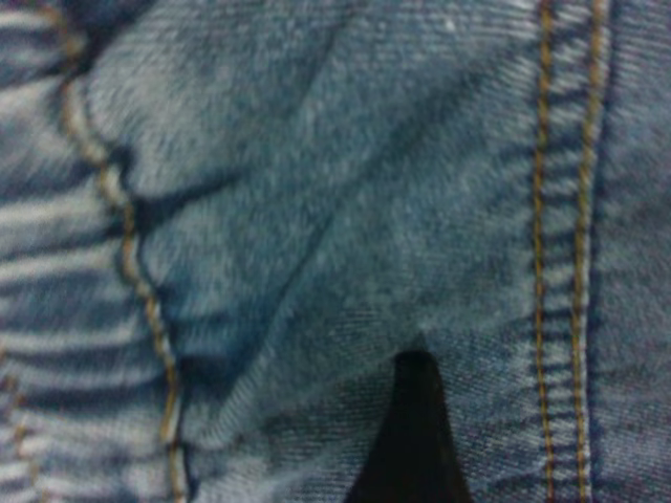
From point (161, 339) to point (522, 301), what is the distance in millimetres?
70

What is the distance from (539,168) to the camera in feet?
0.357

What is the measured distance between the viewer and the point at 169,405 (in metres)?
0.133

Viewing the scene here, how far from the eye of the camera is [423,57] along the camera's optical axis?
0.339ft

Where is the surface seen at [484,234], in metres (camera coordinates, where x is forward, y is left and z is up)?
(0.114, -0.025, 0.004)

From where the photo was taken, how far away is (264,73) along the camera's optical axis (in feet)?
0.348

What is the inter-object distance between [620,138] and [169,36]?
0.076m

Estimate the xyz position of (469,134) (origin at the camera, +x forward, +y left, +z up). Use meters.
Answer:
(0.107, -0.021, 0.021)

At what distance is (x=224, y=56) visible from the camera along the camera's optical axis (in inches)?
4.18

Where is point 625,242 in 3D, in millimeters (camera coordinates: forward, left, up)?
(113, -49, 3)

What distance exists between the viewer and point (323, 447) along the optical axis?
0.131 meters

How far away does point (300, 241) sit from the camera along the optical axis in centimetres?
11.6

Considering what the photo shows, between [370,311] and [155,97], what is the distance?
54mm

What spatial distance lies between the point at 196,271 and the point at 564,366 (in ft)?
0.235

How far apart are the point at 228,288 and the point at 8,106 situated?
0.049 m

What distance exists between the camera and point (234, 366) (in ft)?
0.416

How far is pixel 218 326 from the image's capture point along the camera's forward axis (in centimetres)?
12.3

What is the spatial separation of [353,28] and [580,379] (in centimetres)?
7.7
